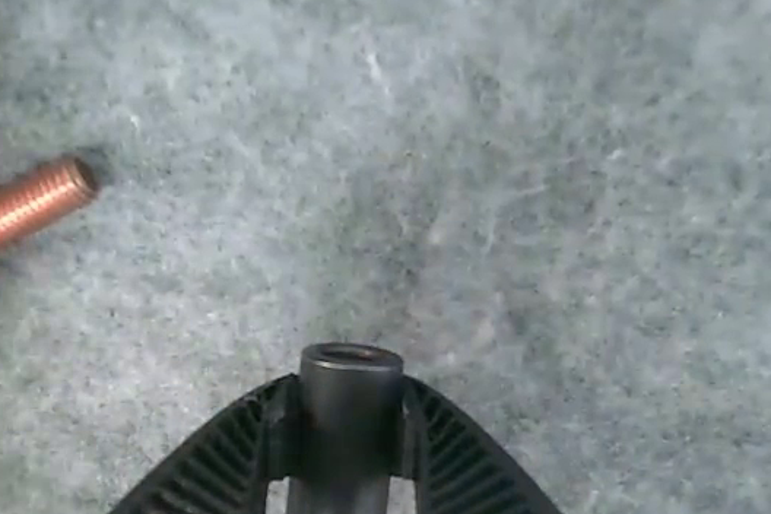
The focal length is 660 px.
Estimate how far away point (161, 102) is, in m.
0.13
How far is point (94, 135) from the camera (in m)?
0.13
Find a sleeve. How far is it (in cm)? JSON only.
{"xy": [343, 444], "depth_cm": 11.5}
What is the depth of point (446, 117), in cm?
13.2
